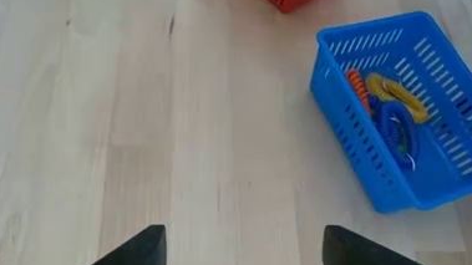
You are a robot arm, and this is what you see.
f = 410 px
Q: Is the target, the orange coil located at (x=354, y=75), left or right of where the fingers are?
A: Right
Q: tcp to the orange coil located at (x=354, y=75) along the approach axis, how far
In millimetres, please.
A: 230 mm
